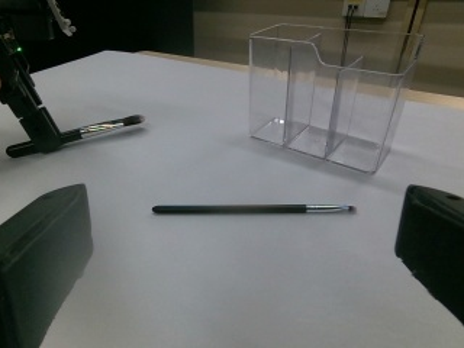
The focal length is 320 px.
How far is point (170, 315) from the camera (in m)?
0.171
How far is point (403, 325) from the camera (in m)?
0.158
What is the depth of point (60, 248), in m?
0.069
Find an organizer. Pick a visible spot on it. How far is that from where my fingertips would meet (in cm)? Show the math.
Where the fingertips would meet: pixel (238, 197), depth ≈ 11.2 cm
Organizer: pixel (332, 73), depth ≈ 24.1 cm
Forward = object depth − fingertip depth = 24.1 − 11.2 = 12.9 cm
Right of the fingertips ≈ 8.3 cm
Down from the fingertips ≈ -8.6 cm
Total distance = √(forward² + right² + down²) = √(12.9² + 8.3² + (-8.6)²) = 17.6 cm
